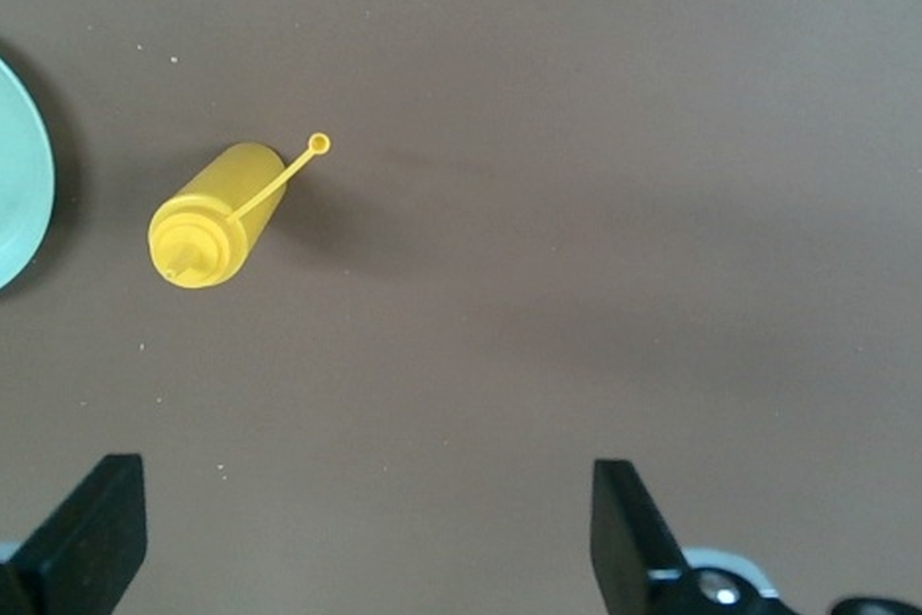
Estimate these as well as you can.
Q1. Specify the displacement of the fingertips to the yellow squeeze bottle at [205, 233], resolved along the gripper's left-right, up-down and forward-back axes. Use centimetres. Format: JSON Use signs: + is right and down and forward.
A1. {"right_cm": -9.1, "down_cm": -2.1, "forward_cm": 19.7}

